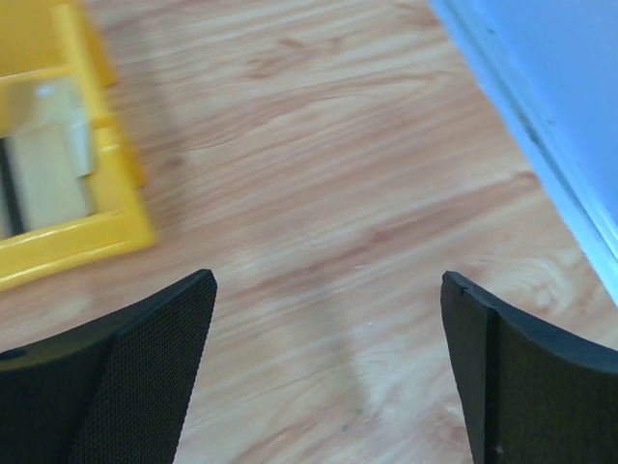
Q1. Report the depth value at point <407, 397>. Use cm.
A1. 26.9 centimetres

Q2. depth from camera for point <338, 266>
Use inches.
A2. 11.6 inches

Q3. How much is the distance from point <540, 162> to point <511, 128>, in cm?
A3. 3.9 centimetres

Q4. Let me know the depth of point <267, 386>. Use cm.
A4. 26.8 centimetres

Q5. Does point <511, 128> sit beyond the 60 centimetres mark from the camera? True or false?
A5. false

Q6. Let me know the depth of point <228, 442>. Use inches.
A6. 10.1 inches

